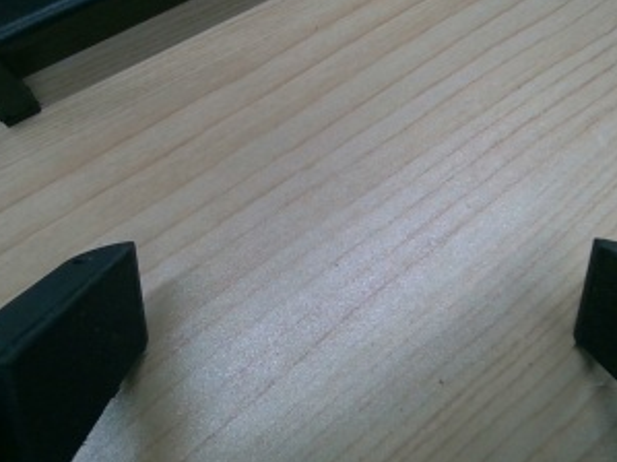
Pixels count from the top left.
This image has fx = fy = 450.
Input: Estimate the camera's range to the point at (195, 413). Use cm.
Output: about 11.4 cm
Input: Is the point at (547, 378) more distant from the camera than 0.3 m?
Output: no
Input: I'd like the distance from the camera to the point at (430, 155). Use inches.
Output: about 5.8 in
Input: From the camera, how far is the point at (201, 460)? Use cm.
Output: about 10.9 cm
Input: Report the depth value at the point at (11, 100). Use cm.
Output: about 15.1 cm
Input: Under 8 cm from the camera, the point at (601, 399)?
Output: no
